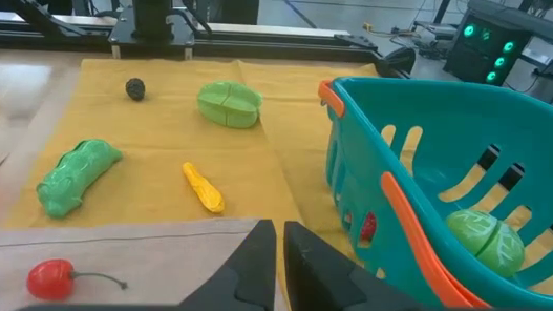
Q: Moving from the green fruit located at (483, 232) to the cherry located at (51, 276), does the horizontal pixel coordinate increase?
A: No
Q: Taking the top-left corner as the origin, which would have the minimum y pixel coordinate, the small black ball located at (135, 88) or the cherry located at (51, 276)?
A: The small black ball
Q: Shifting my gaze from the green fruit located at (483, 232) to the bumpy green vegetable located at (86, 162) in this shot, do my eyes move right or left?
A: Left
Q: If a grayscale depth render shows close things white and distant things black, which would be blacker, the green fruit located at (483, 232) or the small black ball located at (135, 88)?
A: The small black ball
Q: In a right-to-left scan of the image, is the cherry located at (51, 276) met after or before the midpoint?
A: After
